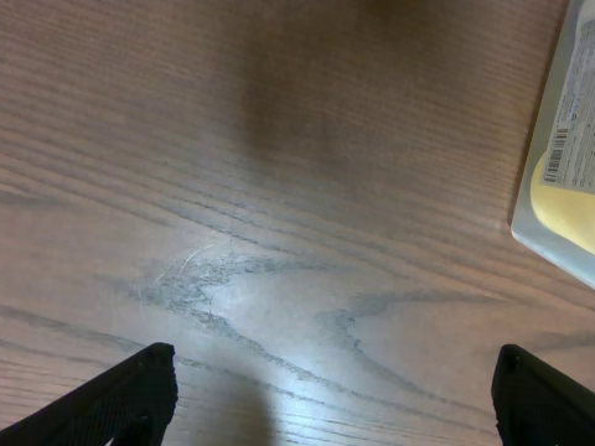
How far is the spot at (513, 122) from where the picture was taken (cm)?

21.2 centimetres

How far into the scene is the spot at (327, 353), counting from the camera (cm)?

23.9 centimetres

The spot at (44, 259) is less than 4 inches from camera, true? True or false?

false

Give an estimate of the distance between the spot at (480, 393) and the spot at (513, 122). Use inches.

6.6 inches

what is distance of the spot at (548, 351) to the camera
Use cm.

24.2 centimetres

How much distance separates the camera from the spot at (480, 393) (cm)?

24.7 centimetres

